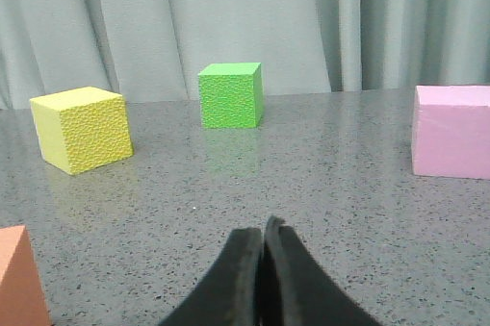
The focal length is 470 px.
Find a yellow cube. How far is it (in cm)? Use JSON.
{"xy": [82, 122], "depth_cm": 40.8}
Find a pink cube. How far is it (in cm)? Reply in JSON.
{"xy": [460, 121], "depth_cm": 35.5}
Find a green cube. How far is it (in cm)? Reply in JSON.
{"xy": [229, 86], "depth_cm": 49.9}
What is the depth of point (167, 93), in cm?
64.3
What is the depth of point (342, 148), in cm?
44.4
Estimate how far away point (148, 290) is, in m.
0.258
